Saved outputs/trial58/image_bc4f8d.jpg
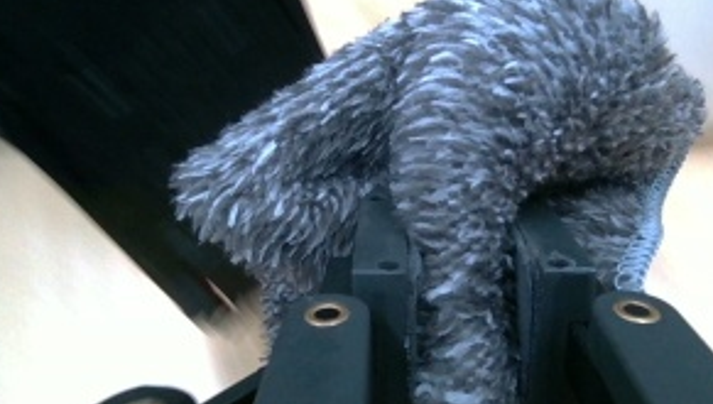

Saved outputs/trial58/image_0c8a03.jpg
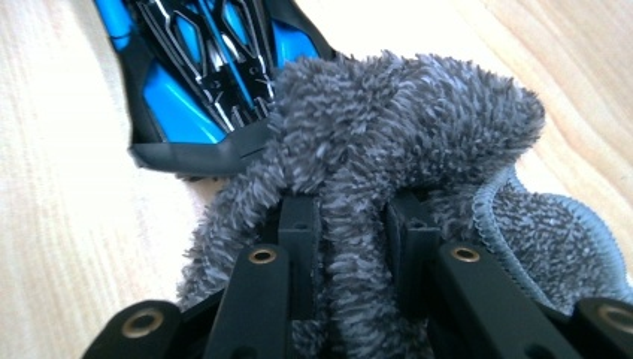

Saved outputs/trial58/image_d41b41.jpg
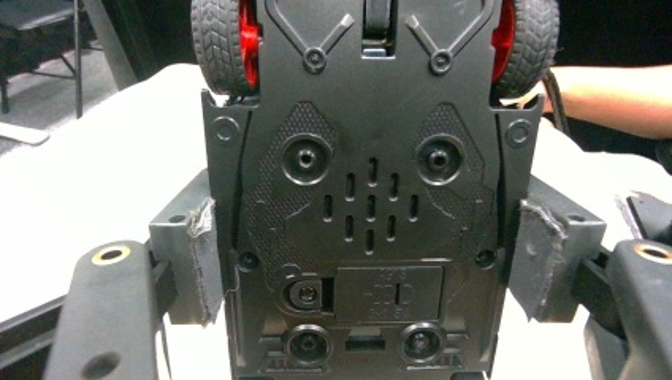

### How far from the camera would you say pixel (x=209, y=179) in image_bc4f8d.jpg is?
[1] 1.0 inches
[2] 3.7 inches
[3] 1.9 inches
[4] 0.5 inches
[2] 3.7 inches

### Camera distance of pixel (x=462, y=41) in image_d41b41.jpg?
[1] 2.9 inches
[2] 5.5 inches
[1] 2.9 inches

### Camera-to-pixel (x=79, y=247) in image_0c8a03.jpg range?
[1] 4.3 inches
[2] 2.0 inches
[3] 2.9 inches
[1] 4.3 inches

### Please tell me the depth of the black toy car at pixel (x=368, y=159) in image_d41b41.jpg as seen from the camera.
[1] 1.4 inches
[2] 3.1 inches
[2] 3.1 inches

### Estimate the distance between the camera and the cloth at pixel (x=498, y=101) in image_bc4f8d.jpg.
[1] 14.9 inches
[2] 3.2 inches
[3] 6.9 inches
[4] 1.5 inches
[2] 3.2 inches

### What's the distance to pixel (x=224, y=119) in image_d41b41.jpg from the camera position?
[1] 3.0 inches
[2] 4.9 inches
[1] 3.0 inches

